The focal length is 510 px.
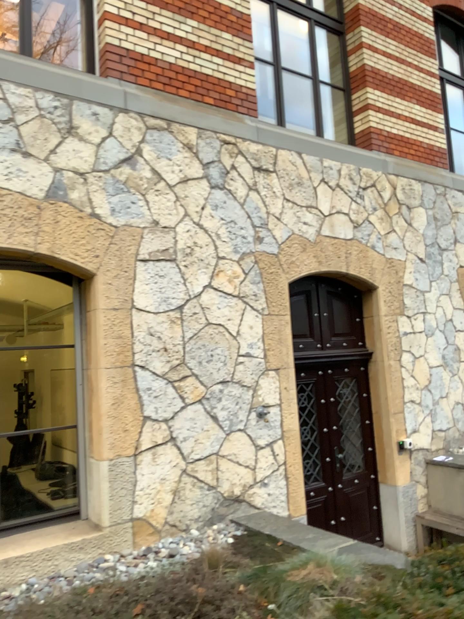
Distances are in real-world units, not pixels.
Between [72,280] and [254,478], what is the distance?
2.25 meters

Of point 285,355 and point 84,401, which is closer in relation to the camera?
point 84,401

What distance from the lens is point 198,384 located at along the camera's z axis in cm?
419

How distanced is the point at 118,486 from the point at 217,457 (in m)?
0.88

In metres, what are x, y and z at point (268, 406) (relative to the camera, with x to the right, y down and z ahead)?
(0.34, 0.93, 4.58)

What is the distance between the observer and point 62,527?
3.57 m

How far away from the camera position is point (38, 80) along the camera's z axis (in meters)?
3.69

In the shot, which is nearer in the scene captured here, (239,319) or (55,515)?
(55,515)

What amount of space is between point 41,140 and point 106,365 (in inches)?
66.7

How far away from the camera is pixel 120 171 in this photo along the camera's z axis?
4.01 meters

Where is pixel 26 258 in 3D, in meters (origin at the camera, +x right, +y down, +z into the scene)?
(-1.44, -0.31, 3.58)

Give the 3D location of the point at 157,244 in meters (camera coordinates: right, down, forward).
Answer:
(-0.60, -0.48, 4.13)

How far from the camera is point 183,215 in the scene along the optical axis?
4305 millimetres

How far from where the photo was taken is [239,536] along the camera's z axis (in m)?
3.75

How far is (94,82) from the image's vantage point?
13.3 ft

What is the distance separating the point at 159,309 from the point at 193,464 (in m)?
1.27

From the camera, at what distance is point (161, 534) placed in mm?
3809

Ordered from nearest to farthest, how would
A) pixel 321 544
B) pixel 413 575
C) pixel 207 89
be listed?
1. pixel 413 575
2. pixel 321 544
3. pixel 207 89

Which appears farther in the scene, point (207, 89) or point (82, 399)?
point (207, 89)

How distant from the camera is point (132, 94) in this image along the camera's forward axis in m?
4.18

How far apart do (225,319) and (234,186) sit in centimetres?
124

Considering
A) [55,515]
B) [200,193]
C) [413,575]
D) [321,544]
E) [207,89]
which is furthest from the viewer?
[207,89]

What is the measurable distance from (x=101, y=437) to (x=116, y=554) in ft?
2.60
